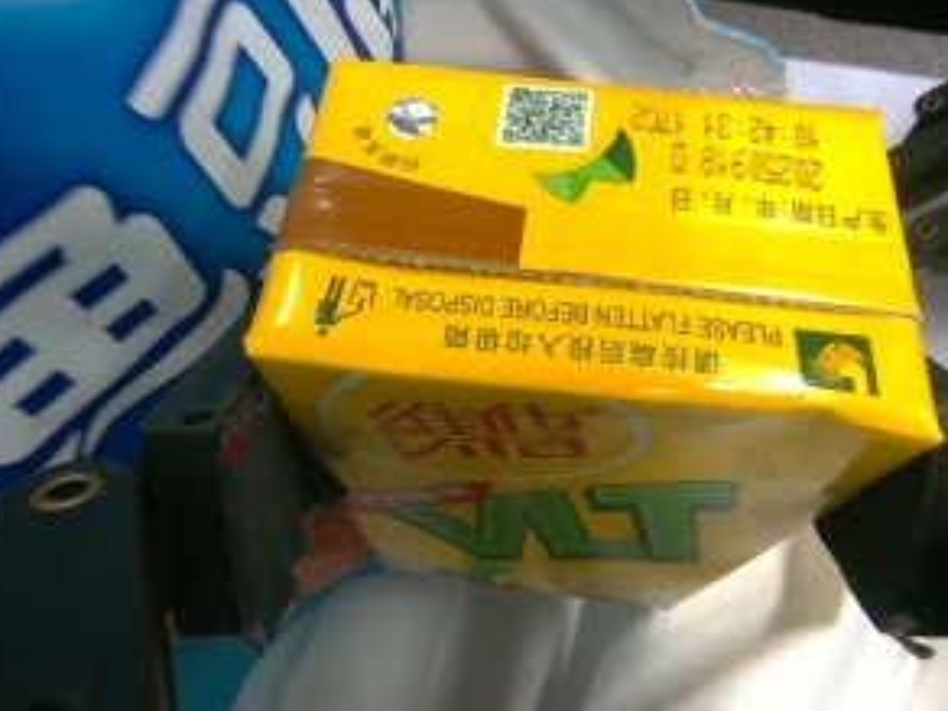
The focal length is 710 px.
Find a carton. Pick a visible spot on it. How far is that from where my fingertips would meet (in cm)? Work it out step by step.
Where the fingertips would meet: pixel (515, 291), depth: about 10.8 cm
Carton: pixel (592, 336), depth: about 7.1 cm
Ahead = object depth - fingertip depth = 7.1 - 10.8 = -3.7 cm
Right of the fingertips: about 0.6 cm
Down from the fingertips: about 0.6 cm
Distance = sqrt(ahead^2 + right^2 + down^2) = sqrt((-3.7)^2 + 0.6^2 + 0.6^2) = 3.8 cm
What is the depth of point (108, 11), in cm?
7.7
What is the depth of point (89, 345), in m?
0.09
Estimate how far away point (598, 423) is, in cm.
7.4
